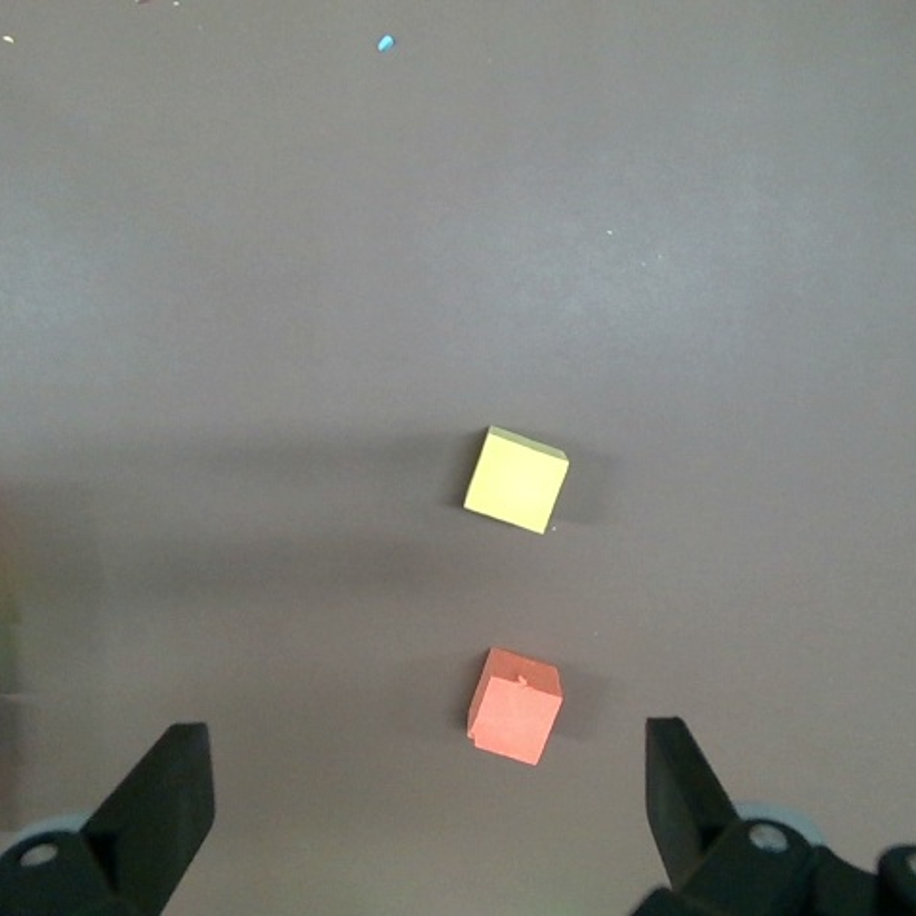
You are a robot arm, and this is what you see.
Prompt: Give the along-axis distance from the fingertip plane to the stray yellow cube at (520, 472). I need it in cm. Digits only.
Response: 38.2

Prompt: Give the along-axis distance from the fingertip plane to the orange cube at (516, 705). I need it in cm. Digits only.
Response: 39.0

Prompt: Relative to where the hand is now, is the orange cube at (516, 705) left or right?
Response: right

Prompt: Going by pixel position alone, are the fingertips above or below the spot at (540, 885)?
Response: above

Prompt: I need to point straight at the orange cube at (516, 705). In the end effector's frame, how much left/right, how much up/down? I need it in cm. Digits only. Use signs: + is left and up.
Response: [-4.3, -17.6]

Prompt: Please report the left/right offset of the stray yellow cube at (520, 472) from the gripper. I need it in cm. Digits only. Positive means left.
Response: -4.4

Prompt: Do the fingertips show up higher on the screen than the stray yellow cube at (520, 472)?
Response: no

